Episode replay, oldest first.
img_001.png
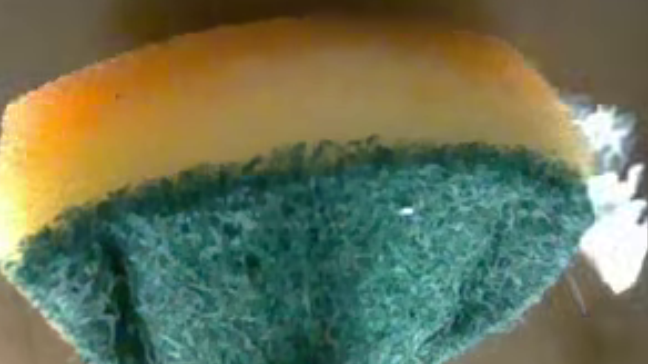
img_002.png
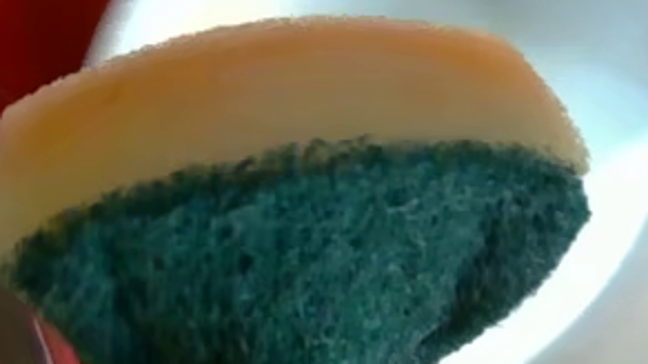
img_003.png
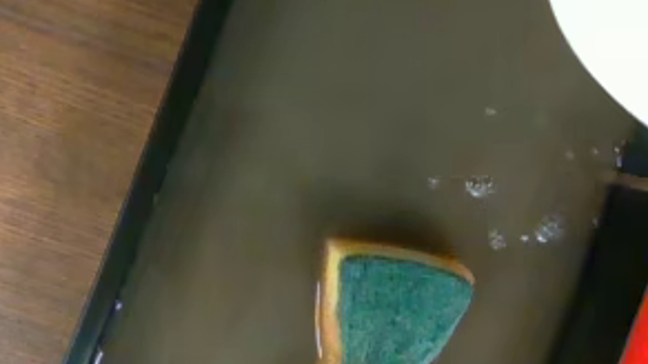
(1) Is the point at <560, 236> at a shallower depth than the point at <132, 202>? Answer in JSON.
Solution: {"answer": false}
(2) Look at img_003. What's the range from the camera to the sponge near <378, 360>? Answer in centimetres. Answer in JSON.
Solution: {"answer_cm": 26.7}
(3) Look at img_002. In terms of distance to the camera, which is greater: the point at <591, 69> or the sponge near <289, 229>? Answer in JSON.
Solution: {"answer": "point at <591, 69>"}
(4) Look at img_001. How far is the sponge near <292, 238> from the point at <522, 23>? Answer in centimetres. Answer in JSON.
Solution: {"answer_cm": 4.0}
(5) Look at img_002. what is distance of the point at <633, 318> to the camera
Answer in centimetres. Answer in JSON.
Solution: {"answer_cm": 22.9}
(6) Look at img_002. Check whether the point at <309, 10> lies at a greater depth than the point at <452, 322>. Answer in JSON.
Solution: {"answer": true}
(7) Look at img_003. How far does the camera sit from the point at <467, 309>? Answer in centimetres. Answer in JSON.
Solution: {"answer_cm": 27.4}
